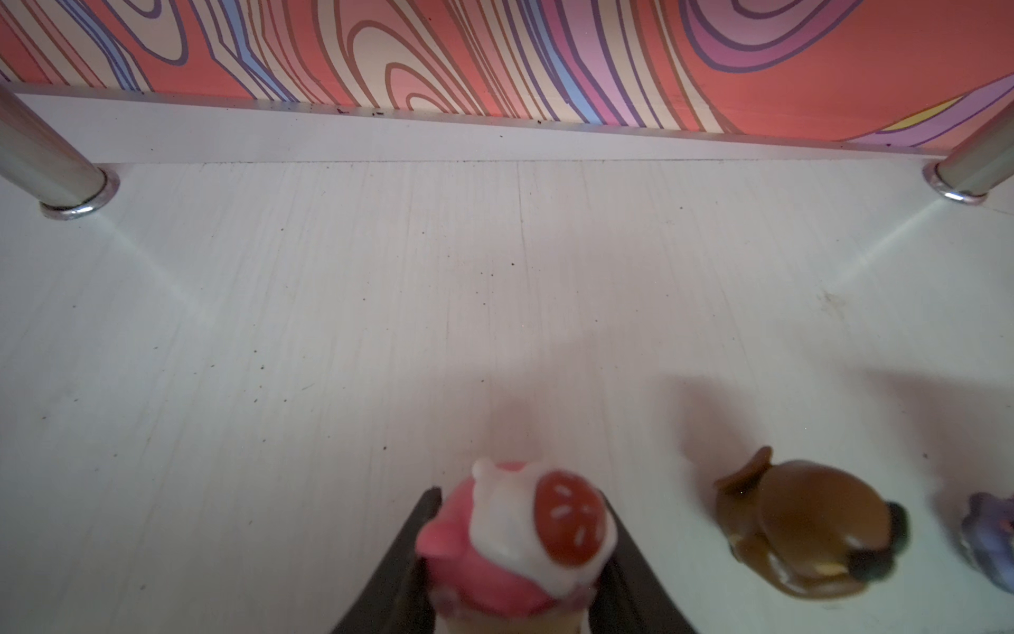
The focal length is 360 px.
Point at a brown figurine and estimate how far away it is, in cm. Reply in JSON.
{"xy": [808, 524], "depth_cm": 8.6}
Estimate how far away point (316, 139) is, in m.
0.293
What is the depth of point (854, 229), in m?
0.184
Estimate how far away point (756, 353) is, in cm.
14.9
